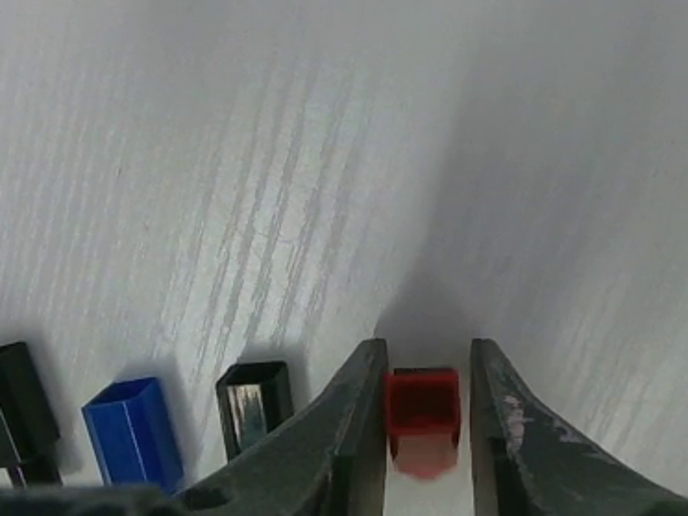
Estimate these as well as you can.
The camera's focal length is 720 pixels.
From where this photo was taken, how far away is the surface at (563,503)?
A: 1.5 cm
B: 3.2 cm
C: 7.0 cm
C
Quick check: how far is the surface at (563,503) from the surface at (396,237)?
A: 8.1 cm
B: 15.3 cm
A
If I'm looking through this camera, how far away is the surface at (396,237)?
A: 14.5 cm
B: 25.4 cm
A
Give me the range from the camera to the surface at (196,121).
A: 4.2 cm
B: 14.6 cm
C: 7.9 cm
B
